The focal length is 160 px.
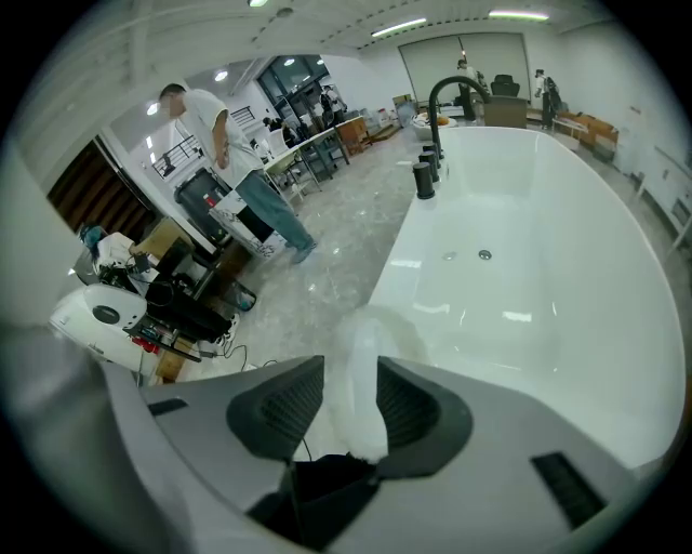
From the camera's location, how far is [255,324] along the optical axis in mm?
1228

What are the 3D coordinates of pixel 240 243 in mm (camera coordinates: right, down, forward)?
(-1415, -456, 1881)

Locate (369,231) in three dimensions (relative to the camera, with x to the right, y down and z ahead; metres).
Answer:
(0.165, -0.397, 1.318)

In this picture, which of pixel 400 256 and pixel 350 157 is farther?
pixel 350 157

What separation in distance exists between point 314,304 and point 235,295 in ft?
2.698

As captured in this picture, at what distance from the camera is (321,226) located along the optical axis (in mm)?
1695

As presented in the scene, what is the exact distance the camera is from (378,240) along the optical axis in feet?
3.951

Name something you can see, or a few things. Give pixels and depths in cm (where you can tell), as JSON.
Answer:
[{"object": "floor", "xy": [323, 285], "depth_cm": 116.7}, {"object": "person", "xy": [234, 162], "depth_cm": 80.6}, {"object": "bathtub", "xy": [541, 250]}, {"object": "black faucet", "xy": [434, 111]}]

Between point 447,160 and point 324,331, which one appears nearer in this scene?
point 447,160

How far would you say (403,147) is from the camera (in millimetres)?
2408

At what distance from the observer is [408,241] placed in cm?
32.5

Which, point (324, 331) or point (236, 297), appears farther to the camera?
point (236, 297)

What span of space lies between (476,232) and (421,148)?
7.582 ft

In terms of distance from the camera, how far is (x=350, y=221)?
152.1cm

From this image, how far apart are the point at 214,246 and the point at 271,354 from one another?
179.2 cm

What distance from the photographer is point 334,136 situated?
2.499 m

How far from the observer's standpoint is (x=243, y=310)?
1367mm

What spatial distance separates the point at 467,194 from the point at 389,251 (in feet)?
2.306
